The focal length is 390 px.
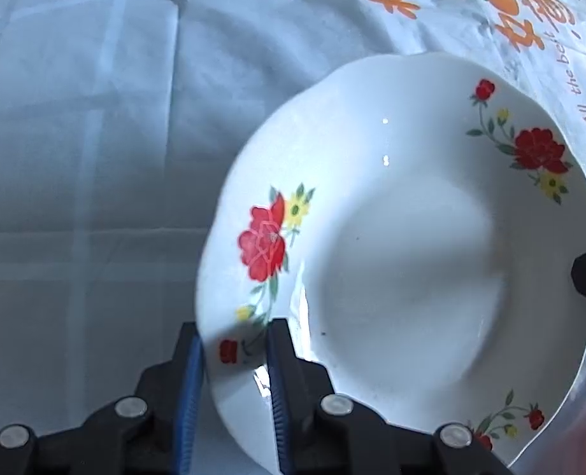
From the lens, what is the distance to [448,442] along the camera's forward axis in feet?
0.217

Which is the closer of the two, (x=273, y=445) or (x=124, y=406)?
(x=124, y=406)

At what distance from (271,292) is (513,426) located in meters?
0.123

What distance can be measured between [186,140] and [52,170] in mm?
80

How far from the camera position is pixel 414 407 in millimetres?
149

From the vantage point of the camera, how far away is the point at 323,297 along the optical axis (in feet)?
0.469

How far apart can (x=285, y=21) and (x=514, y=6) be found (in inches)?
9.41

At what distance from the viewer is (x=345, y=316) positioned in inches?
5.73

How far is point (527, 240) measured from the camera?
0.505 ft

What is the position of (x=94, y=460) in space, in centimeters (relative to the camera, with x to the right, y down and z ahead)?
(-3.4, 4.1, 5.4)

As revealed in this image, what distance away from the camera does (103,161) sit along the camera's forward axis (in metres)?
0.192

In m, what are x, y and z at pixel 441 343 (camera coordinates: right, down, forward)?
(0.065, 0.045, 0.154)

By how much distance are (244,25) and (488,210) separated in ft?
0.608

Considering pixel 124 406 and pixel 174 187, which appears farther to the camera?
pixel 174 187

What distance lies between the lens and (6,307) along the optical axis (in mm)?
164

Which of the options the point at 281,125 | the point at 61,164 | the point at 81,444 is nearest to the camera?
the point at 81,444

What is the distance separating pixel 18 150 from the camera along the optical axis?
0.612 feet

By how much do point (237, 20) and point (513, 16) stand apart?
25.4 cm

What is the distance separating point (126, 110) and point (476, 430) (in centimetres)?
24.2

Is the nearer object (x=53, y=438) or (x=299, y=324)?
(x=53, y=438)

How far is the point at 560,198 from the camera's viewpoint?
0.467ft

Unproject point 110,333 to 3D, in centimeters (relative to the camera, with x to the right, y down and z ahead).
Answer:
(-8.7, 4.8, 17.0)

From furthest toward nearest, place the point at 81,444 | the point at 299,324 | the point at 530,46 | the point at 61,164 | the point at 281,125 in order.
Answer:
1. the point at 530,46
2. the point at 61,164
3. the point at 299,324
4. the point at 281,125
5. the point at 81,444
